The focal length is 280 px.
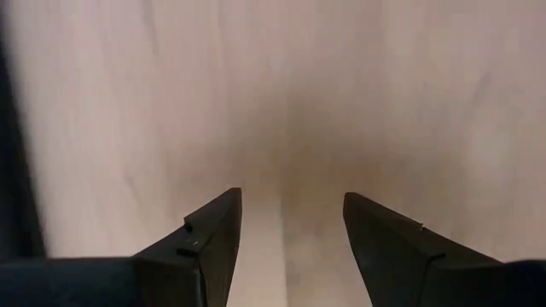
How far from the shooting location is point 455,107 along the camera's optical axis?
0.357 feet

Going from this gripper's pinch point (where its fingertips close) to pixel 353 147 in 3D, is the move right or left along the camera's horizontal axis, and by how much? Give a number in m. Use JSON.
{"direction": "right", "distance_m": 0.022}

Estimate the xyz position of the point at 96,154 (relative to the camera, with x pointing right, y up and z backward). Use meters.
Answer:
(-0.078, 0.001, -0.120)

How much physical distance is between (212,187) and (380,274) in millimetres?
73

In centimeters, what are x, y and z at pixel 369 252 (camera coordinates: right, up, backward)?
(2.9, -3.0, -8.6)

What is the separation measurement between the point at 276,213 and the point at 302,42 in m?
0.07

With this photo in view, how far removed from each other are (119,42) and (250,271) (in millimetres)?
113

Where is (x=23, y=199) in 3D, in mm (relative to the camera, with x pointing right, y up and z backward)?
(-112, -19, -122)

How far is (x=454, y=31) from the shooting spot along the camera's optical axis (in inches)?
4.12

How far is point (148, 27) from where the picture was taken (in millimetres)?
111

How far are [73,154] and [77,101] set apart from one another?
0.077 feet

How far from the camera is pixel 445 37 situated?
0.345ft

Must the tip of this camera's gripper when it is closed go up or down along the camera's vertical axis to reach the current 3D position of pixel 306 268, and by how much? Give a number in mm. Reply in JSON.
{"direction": "down", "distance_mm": 31}

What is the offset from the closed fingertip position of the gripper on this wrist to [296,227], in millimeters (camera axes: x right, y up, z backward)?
(-1, -12, -10)

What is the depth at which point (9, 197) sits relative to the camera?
0.12 m

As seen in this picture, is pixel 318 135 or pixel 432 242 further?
pixel 318 135

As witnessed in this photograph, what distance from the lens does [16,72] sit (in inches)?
4.59

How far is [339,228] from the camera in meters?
0.12

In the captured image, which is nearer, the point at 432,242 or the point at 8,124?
the point at 432,242

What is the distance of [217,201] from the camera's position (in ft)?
0.30

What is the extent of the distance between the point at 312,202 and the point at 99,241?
99 mm

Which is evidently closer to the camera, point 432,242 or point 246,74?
point 432,242

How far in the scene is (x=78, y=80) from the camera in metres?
0.12

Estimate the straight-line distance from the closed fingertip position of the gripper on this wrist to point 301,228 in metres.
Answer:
0.02
